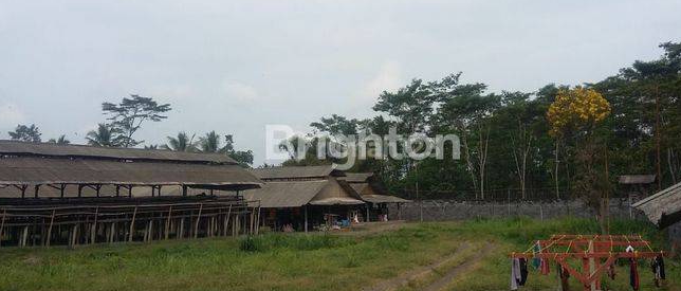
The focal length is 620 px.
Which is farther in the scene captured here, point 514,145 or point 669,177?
point 514,145

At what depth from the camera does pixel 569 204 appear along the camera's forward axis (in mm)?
38528

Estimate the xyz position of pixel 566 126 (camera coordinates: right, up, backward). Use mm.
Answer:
(13461, 1136, -36510)

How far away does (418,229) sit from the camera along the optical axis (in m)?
33.2

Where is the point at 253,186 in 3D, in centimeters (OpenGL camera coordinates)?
(-519, -246, -3717)

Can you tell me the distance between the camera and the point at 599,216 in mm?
28190

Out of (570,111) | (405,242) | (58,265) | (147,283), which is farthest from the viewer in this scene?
(570,111)

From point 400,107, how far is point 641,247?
3354 cm

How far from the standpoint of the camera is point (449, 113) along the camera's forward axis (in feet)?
160

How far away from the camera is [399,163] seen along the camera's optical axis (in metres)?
54.4

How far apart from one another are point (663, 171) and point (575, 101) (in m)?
8.74

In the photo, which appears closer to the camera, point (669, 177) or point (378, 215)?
point (669, 177)

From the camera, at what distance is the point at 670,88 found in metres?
28.9

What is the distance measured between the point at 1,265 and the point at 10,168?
6.78 m

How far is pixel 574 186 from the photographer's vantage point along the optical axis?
3056cm

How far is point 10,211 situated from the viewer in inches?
991

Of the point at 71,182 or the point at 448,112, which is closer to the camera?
the point at 71,182

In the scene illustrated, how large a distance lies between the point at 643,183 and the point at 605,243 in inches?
874

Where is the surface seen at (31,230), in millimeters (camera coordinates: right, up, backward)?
(-14894, -4079, -30437)

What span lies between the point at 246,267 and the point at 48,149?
16438 millimetres

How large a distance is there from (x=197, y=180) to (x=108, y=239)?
231 inches

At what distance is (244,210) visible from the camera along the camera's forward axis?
120 ft

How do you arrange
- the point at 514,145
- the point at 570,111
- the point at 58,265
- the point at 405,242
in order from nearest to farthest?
the point at 58,265
the point at 405,242
the point at 570,111
the point at 514,145
